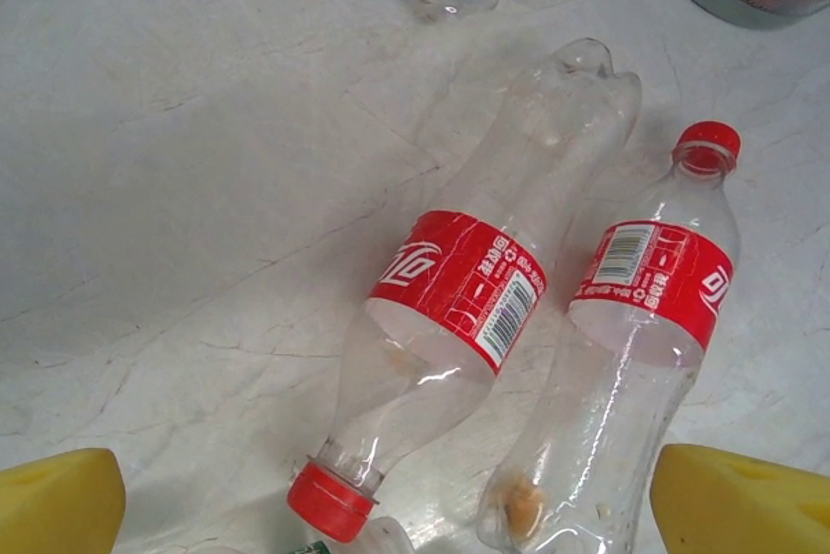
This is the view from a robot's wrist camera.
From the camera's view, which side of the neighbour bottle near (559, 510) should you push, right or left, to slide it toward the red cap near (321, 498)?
right
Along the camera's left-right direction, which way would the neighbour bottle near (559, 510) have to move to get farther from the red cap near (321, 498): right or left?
right
